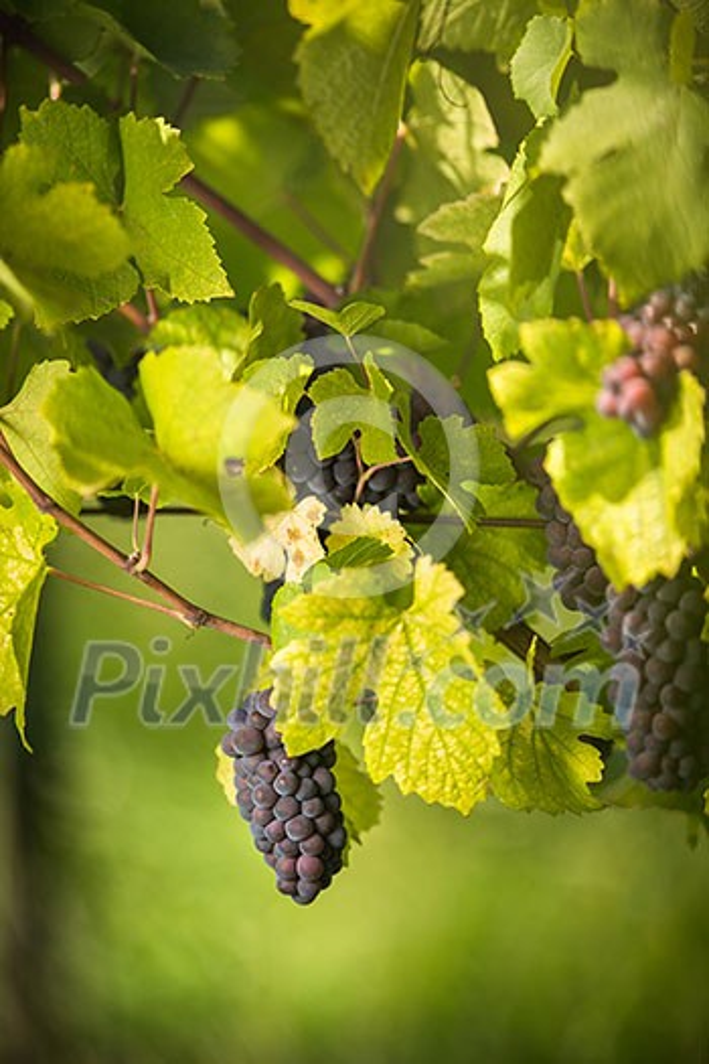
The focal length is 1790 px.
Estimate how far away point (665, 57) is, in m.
0.80
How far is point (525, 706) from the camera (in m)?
0.91
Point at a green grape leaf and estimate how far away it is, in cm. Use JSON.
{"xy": [400, 679], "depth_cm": 85.9}
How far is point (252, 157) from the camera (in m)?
1.30
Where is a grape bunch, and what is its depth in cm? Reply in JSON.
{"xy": [286, 801], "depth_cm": 90.0}
